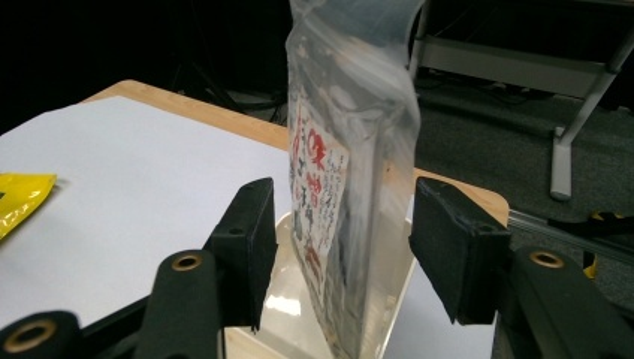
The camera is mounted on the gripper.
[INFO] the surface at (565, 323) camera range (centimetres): 5
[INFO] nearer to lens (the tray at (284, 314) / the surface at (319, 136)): surface at (319, 136)
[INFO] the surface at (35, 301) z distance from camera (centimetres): 34
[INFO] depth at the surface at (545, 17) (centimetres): 152
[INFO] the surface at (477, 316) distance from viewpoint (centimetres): 7
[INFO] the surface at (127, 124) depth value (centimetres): 56
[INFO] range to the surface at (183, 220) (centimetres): 41
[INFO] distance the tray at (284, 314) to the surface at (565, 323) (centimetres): 31
